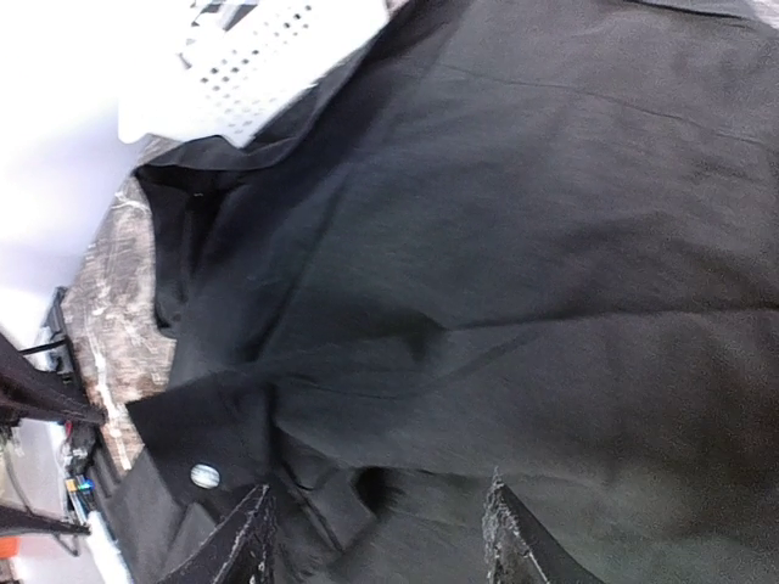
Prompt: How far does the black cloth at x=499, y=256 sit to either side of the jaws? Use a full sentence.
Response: Measured left/right from the fingertips, the black cloth at x=499, y=256 sits 6.3cm right.

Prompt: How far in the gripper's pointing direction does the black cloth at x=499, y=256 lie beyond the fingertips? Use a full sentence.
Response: Ignoring sideways offset, the black cloth at x=499, y=256 is ahead of the fingertips along the approach axis by 14.1cm.

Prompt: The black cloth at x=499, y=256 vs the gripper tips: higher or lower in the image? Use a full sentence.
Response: In the image, the black cloth at x=499, y=256 appears higher than the gripper tips.

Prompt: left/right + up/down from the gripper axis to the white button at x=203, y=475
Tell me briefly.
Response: Move 9.0cm left and 7.8cm down.

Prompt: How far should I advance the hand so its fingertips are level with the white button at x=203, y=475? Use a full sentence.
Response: Along the tool axis, the white button at x=203, y=475 sits beyond the tool tip by 6.6cm.

